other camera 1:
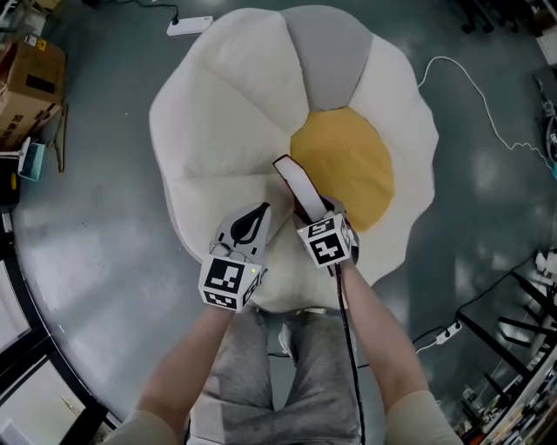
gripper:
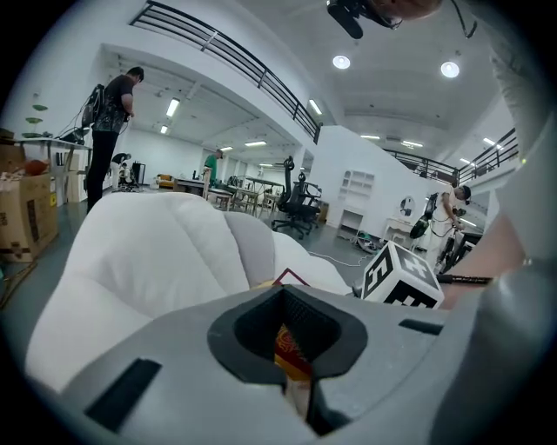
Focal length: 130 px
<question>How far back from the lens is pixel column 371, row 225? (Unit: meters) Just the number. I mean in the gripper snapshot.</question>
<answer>3.59</answer>
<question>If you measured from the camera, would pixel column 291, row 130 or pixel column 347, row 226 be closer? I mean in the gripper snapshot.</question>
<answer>pixel column 291, row 130</answer>
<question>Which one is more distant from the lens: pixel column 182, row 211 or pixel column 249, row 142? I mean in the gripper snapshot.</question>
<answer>pixel column 249, row 142</answer>
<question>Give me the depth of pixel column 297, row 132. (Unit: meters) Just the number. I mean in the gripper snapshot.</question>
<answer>3.69</answer>
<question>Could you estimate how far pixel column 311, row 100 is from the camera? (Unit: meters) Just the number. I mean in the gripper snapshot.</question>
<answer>5.01</answer>
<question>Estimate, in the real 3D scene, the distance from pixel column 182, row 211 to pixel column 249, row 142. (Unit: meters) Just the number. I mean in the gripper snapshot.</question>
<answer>5.90</answer>
